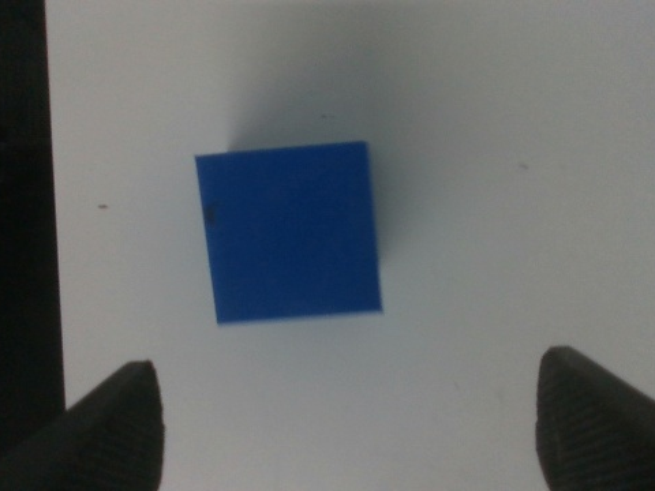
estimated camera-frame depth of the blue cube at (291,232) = 17.8 cm
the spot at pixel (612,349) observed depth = 23.5 cm
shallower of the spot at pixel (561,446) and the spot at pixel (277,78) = the spot at pixel (561,446)
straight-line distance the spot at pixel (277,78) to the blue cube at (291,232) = 7.6 cm
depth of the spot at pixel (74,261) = 24.0 cm
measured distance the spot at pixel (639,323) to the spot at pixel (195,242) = 17.2 cm
